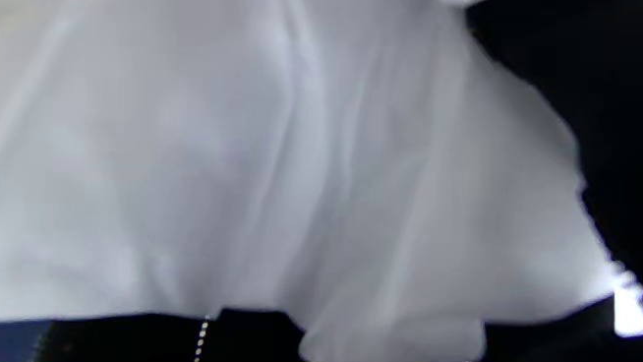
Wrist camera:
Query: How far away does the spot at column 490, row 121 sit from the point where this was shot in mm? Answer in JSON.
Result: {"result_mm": 85}
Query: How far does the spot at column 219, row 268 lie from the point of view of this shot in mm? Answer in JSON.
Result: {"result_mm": 88}
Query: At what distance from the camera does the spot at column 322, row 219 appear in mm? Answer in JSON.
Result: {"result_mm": 87}
